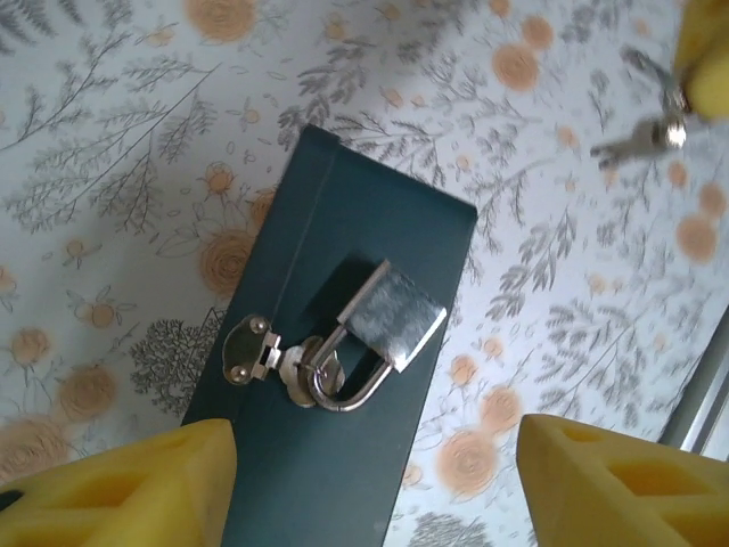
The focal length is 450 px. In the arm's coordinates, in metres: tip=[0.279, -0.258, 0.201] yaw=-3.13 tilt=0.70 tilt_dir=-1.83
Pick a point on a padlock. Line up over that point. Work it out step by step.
Padlock: pixel (391, 324)
Spot straight below the gripper: (340, 414)
Offset right in the image ≈ 0.015 m
Offset up in the image ≈ 0.028 m
Image right, in the arm's axes = (cos(yaw), sin(yaw)) = (cos(-3.13), sin(-3.13)) = (-1.000, -0.012)
Image up, in the arm's axes = (-sin(yaw), cos(yaw)) = (0.012, -1.000)
Move = offset right × image right + offset up × image up = 0.015 × (-1.000, -0.012) + 0.028 × (0.012, -1.000) = (-0.015, -0.028) m
Goal = tip + move = (0.279, -0.258) + (-0.015, -0.028) = (0.264, -0.286) m
Distance to move = √((-0.015)² + (-0.028)²) = 0.032 m
Lined up before the move (within 0.02 m)? 0.032 ≥ 0.02, so no
